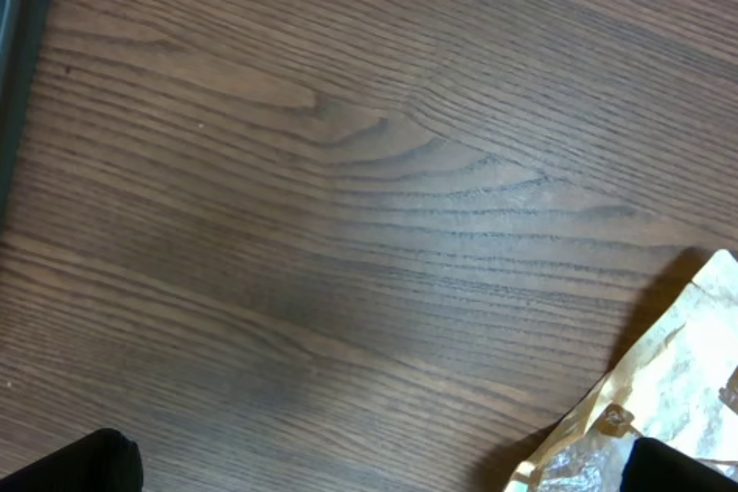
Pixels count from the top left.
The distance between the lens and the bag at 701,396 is 25.9 centimeters.
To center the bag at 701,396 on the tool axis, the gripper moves 16.8 centimeters right and 9.5 centimeters down.
